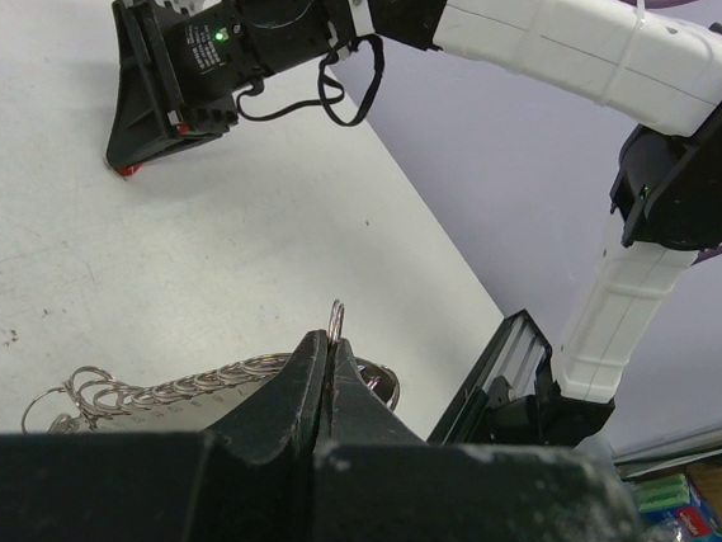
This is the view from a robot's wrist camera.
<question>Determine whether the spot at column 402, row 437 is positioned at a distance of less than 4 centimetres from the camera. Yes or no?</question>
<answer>No</answer>
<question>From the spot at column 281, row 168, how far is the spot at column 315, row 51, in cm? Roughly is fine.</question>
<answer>26 centimetres</answer>
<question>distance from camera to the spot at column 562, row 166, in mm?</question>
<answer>764 millimetres</answer>
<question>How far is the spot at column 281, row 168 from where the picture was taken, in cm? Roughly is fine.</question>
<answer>59 centimetres</answer>
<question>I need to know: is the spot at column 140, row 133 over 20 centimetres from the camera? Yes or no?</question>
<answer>Yes</answer>
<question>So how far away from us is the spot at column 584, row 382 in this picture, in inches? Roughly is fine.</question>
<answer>20 inches</answer>
